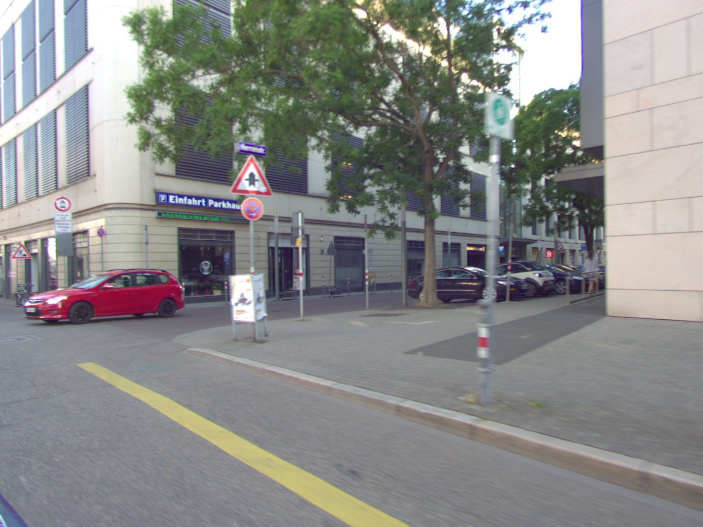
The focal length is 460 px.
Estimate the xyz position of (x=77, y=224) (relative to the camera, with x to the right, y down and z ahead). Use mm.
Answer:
(-12794, -1773, 21808)

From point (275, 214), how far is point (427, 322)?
50.1 ft

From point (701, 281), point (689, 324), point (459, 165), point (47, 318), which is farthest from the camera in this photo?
point (459, 165)

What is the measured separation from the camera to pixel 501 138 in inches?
183

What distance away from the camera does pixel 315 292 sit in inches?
1009

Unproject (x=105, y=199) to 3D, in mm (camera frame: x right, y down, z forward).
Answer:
(-10352, -2620, 19589)

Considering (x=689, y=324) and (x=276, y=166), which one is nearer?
(x=689, y=324)

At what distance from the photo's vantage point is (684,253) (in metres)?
9.03

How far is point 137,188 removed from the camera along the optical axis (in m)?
19.6

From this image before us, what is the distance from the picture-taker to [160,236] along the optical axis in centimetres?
2026

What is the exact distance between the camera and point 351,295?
2347cm

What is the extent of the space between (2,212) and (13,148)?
4.54 meters

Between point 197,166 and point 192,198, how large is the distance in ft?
12.1

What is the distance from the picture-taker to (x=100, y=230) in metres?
19.5

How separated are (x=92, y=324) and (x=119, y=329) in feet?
4.44

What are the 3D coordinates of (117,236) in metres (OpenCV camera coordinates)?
(-9.66, -1.08, 19.29)

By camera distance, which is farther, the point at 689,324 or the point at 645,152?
the point at 645,152

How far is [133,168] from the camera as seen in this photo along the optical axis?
1951cm

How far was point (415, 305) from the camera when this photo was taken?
12.9 metres

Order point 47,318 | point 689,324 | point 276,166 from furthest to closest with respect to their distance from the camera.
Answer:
point 276,166
point 47,318
point 689,324

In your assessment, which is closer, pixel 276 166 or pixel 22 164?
pixel 276 166

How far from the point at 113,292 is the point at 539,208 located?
83.9 feet

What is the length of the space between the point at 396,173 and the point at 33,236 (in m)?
23.1
